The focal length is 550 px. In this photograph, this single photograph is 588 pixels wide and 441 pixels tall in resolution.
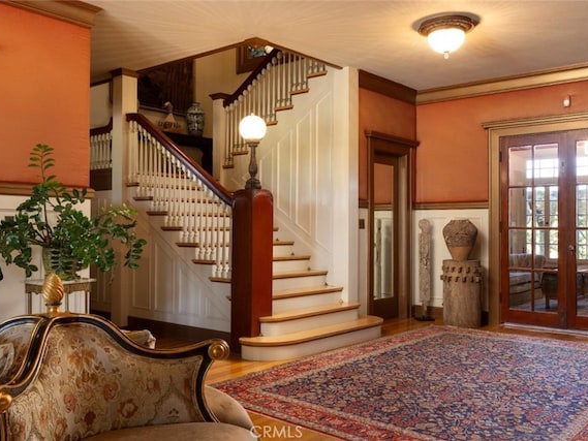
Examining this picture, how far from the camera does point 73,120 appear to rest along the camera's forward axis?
4.14m

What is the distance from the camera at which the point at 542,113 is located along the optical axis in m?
6.11

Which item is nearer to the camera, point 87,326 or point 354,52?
point 87,326

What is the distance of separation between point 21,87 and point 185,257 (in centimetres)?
227

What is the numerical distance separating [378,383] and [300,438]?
1128 millimetres

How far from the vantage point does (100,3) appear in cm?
416

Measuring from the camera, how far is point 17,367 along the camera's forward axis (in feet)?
5.60

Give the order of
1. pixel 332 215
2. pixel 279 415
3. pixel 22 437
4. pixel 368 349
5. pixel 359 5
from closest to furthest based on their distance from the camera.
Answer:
pixel 22 437 < pixel 279 415 < pixel 359 5 < pixel 368 349 < pixel 332 215

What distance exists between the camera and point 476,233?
631 centimetres

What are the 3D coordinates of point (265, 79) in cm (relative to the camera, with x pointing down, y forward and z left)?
(-175, 685, 36)

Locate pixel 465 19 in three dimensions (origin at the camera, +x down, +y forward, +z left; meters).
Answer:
(-1.63, 4.45, -1.39)

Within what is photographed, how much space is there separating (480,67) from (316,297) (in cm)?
303

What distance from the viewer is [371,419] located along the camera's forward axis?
321 centimetres

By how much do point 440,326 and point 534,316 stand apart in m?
1.05

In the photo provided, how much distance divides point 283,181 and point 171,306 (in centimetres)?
198

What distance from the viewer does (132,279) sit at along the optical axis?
6.05m

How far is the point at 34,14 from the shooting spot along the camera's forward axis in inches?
154

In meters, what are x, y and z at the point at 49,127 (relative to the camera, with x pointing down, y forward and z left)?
(-0.66, 3.98, 1.75)

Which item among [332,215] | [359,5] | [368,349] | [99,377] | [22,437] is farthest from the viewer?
[332,215]

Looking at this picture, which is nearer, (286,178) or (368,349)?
(368,349)

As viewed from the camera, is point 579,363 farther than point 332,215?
No

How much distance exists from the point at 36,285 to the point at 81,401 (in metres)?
2.00

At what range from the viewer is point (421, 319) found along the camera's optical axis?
21.8 ft
